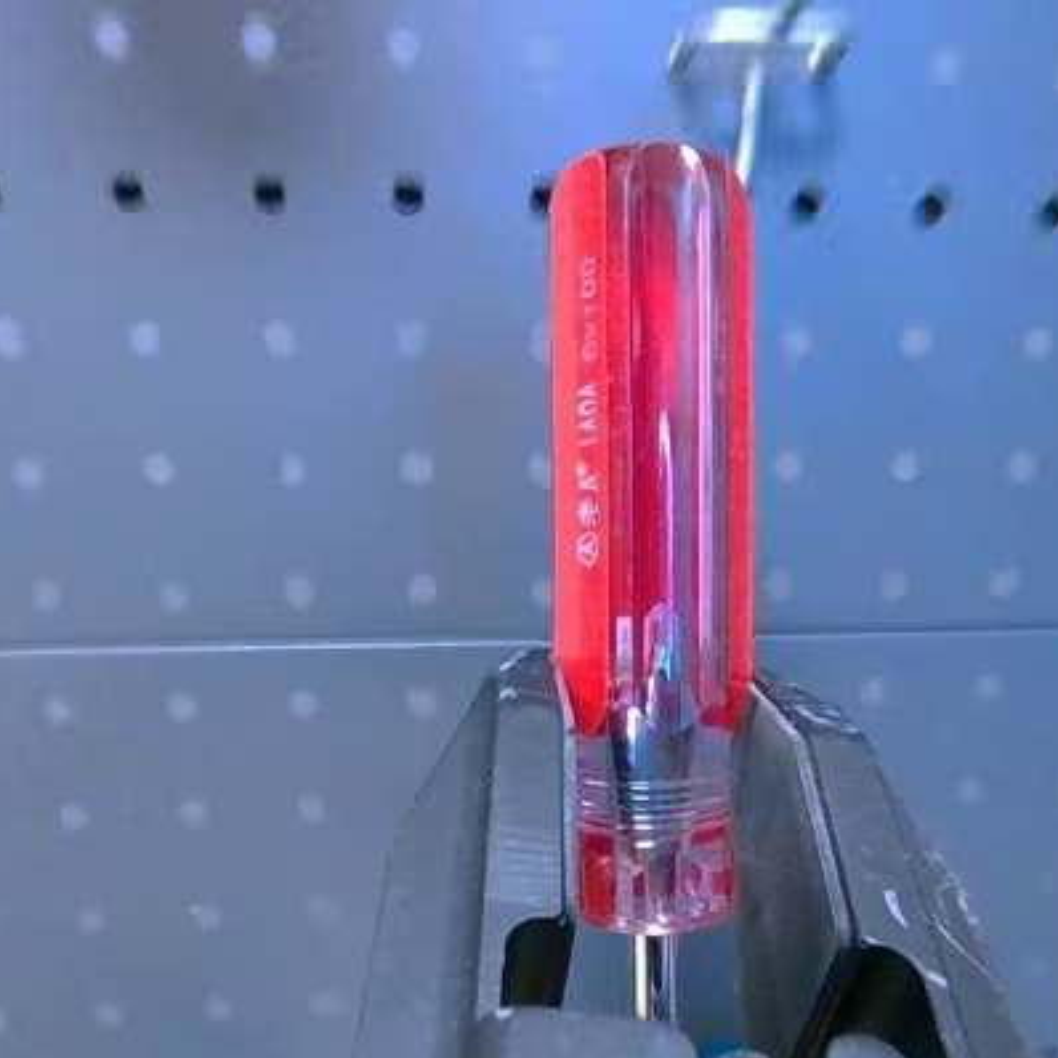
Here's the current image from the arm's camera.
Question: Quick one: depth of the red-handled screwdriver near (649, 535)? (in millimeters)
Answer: around 123mm

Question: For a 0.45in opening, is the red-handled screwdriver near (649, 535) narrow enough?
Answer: no

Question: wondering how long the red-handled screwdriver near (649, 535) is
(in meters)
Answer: around 0.092m

